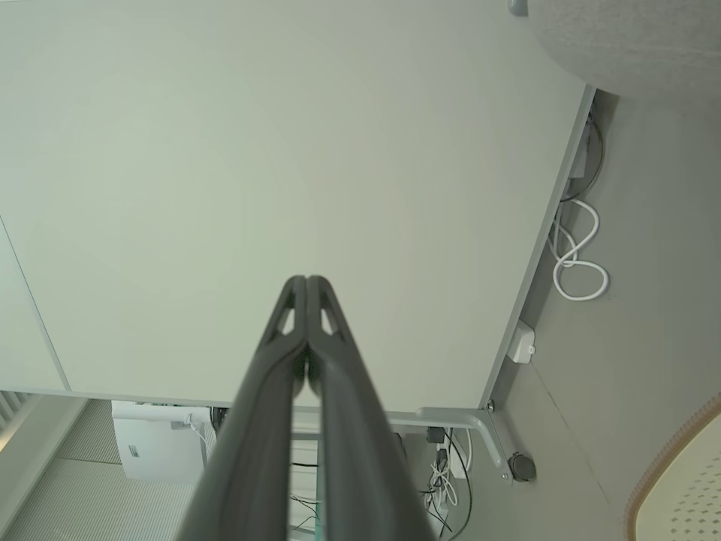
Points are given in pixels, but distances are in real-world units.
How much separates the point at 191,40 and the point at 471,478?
1.462 meters

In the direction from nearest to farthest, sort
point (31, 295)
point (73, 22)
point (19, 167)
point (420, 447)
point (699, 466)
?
point (699, 466) → point (73, 22) → point (19, 167) → point (31, 295) → point (420, 447)

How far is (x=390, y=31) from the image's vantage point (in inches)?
23.41

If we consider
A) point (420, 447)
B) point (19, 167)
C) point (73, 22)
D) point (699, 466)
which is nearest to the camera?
point (699, 466)

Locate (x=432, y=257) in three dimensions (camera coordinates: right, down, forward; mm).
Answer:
(153, -29, 814)

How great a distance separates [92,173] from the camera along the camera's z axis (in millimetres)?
649

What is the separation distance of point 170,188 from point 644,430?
3.063 feet

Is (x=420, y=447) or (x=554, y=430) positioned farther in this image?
(x=420, y=447)

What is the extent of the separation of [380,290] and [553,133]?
448mm

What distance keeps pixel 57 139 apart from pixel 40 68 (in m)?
0.123

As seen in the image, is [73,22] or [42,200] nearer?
[73,22]

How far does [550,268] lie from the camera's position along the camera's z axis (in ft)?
2.926

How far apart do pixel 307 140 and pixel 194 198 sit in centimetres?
25.6

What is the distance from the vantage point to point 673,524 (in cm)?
44.0

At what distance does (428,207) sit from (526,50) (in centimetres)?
30.2

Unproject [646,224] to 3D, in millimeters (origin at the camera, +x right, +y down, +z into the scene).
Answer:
(463, -76, 643)

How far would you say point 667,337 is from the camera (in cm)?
60.0

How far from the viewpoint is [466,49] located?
619mm

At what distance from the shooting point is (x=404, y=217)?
0.761 metres

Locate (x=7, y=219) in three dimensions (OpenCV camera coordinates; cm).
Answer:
(-74.9, -11.0, 67.1)

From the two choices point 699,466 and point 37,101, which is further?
point 37,101

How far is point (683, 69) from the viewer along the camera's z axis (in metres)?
0.215

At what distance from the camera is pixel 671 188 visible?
23.54 inches
